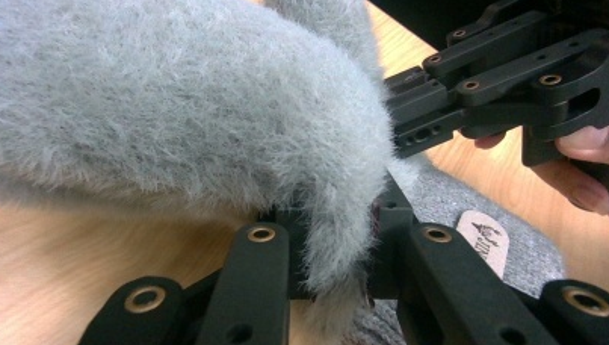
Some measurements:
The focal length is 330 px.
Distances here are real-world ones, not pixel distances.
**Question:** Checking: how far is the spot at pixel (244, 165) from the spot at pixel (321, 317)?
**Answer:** 44 millimetres

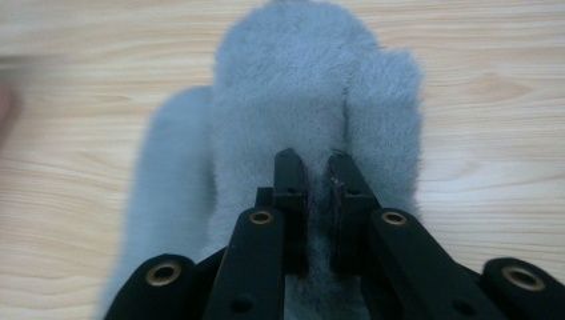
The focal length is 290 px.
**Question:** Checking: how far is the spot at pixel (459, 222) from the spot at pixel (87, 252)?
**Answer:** 255 millimetres

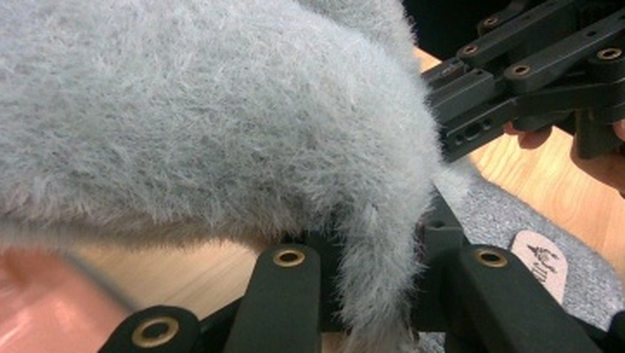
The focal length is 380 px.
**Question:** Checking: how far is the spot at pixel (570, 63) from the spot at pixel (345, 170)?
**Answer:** 87 millimetres

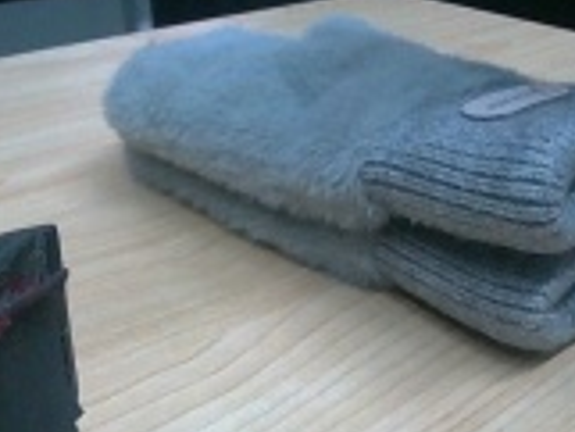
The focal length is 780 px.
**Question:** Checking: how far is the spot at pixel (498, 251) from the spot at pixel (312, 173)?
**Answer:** 59 millimetres

